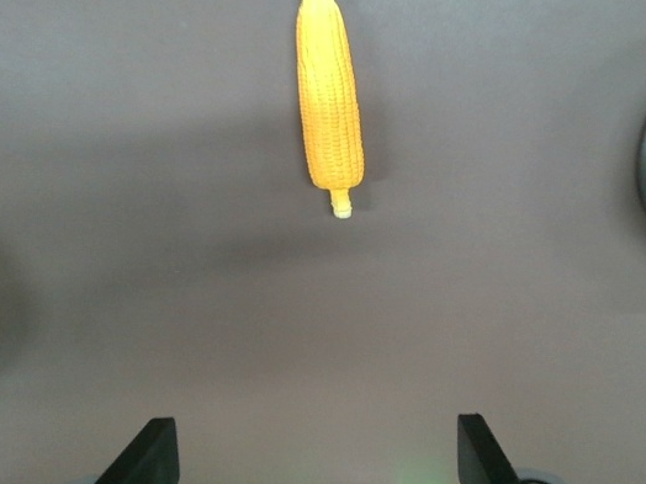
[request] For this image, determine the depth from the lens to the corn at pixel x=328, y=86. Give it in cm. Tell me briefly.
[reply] That's 39.4 cm.
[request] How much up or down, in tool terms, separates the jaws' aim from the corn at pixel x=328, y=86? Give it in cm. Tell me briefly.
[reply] I'd say 16.5 cm up.
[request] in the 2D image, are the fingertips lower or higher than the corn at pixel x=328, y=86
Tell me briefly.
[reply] The fingertips are lower in the 2D image.
